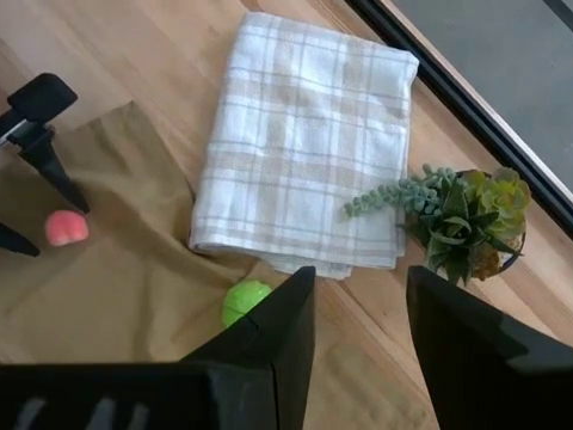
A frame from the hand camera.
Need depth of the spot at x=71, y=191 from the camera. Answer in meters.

0.358 meters from the camera.

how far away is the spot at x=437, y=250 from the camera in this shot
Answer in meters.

Roughly 0.308 meters from the viewpoint.

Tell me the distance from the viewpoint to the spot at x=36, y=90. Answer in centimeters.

30.7 centimeters from the camera.

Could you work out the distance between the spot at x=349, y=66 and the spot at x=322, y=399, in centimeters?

About 33.6 centimeters.

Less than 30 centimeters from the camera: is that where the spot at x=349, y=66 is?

No

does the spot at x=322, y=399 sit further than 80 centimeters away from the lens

No

